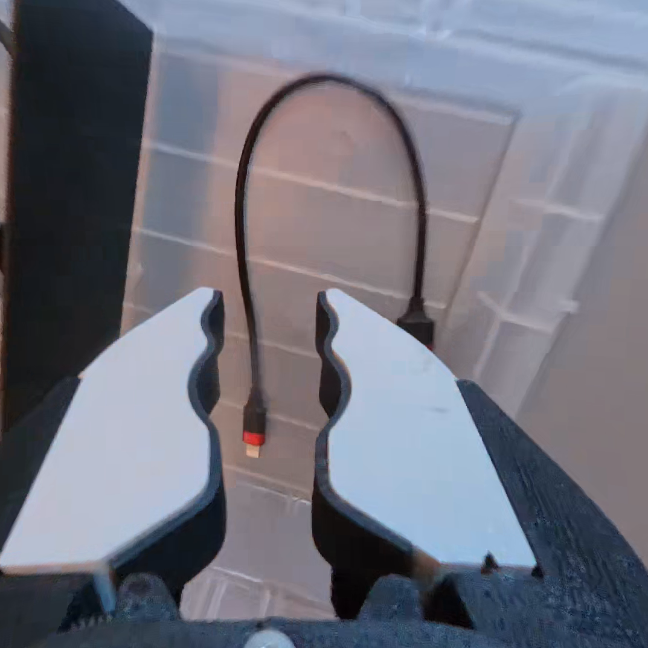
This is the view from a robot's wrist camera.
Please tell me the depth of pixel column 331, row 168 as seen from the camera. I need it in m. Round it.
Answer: 0.19 m or so.
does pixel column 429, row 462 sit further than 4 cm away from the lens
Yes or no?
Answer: yes
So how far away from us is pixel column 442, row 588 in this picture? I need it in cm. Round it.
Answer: About 6 cm.
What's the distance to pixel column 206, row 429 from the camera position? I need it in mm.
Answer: 80 mm from the camera.
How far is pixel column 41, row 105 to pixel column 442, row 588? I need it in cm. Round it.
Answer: Best guess: 14 cm.
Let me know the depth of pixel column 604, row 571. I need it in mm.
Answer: Somewhere near 67 mm.
